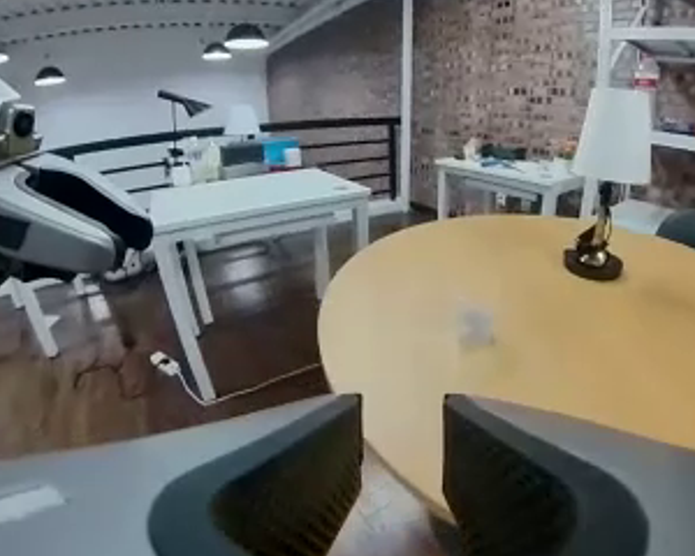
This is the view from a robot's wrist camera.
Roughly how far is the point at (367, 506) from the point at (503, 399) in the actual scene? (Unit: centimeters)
Just about 82.5 cm.
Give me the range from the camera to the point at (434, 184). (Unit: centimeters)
Close to 320.5 cm.
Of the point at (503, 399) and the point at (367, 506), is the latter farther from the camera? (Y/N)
Y
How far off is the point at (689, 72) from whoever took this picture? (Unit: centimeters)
The camera is 109.2 cm from the point at (689, 72).
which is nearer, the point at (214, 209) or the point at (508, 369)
The point at (508, 369) is the nearer one.
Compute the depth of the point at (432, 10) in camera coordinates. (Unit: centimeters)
I'd say 256.7 cm.
